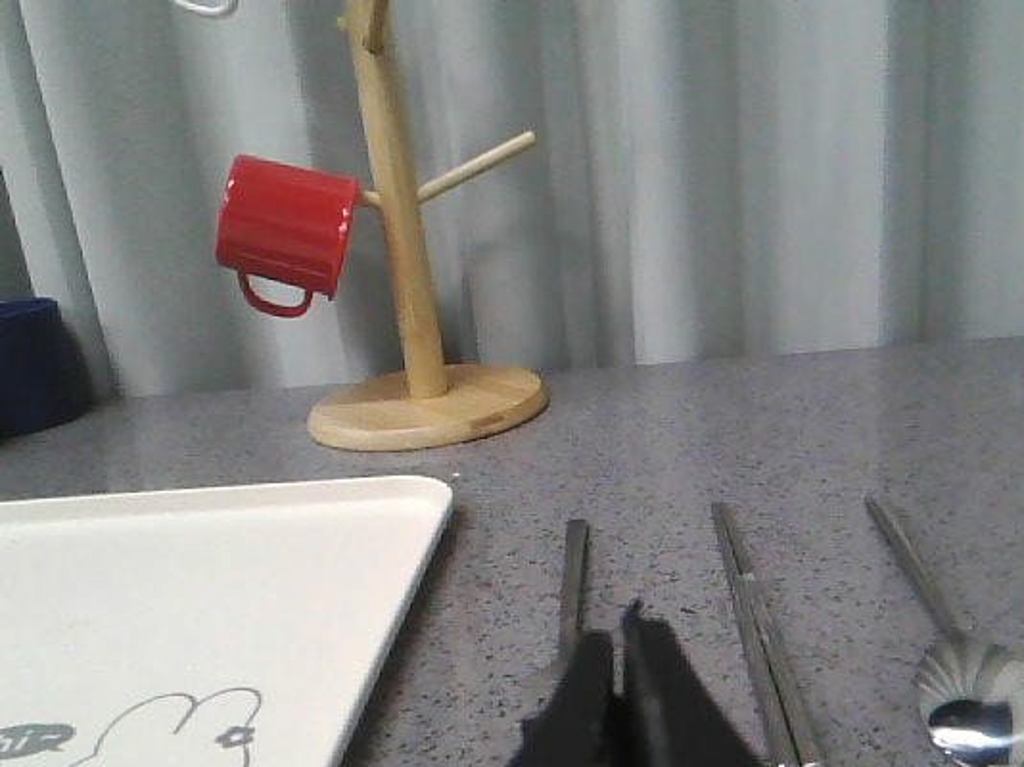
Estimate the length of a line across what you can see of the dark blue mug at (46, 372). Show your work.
Actual span ≈ 8.7 cm
Edge pixels: (46, 298), (46, 426)
Apparent span = 426 - 298 = 128 px
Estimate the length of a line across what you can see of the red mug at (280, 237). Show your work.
Actual span ≈ 6.9 cm
Edge pixels: (218, 222), (344, 254)
Apparent span = sqrt((344 - 218)^2 + (254 - 222)^2) = 130 px
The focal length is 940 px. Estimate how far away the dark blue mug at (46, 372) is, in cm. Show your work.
Distance from the camera = focal length * actual span / apparent span = 940 * 8.7 / 128 = 63.9 cm
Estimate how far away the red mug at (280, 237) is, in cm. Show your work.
Distance from the camera = focal length * actual span / apparent span = 940 * 6.9 / 130 = 49.9 cm
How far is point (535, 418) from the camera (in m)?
0.578
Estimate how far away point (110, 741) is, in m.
0.299
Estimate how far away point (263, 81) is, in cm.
62.8
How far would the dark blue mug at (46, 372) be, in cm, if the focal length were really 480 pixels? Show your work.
Distance from the camera = focal length * actual span / apparent span = 480 * 8.7 / 128 = 32.6 cm
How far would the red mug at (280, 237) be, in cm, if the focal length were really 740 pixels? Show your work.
Distance from the camera = focal length * actual span / apparent span = 740 * 6.9 / 130 = 39.3 cm
